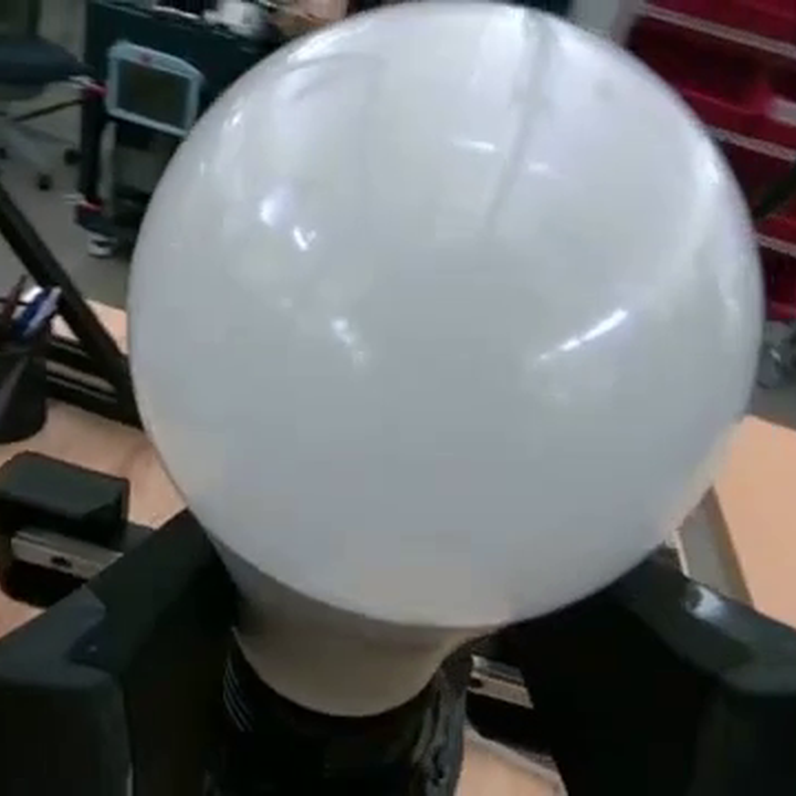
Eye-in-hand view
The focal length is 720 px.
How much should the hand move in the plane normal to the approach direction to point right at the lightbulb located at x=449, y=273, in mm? right by 2, up by 45
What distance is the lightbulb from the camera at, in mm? 60
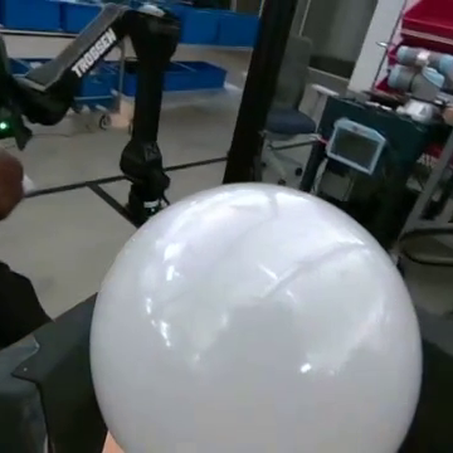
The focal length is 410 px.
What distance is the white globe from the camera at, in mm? 67
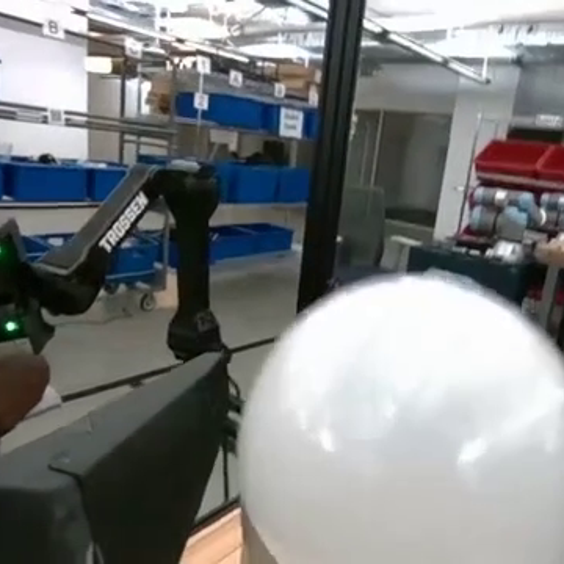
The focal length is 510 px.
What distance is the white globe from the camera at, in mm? 74
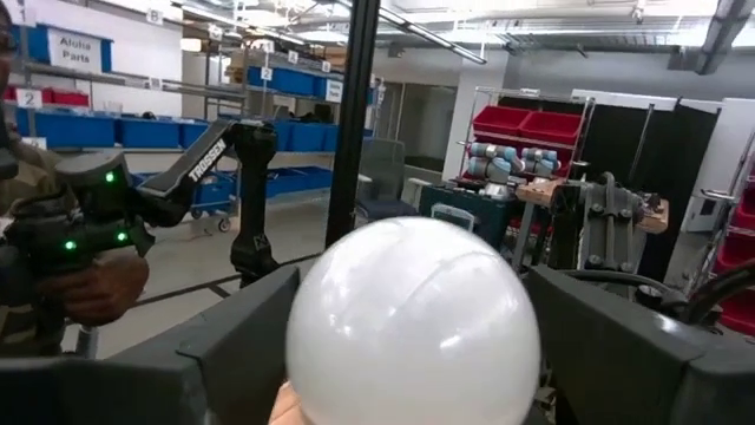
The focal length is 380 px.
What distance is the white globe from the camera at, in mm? 76
